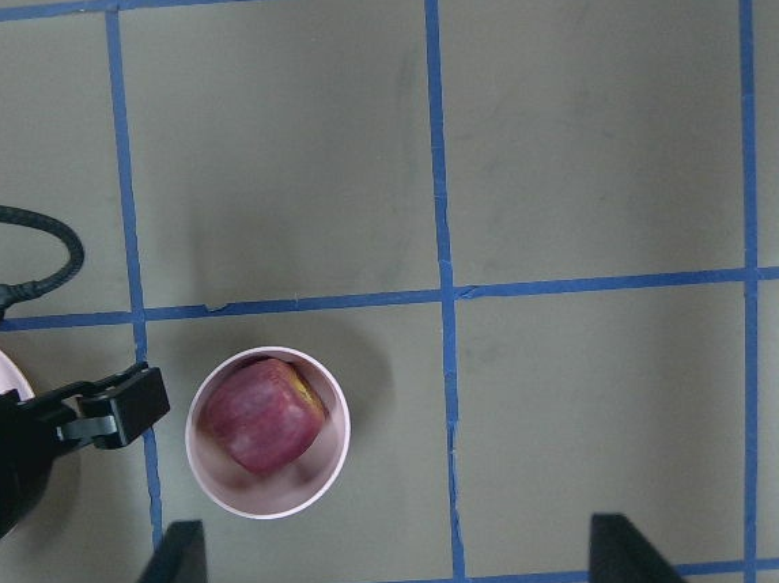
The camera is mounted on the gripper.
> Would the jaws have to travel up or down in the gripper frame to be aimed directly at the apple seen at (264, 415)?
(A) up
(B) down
(B)
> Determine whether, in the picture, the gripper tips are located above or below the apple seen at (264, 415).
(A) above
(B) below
(B)
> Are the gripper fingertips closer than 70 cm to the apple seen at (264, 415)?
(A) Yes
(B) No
(A)
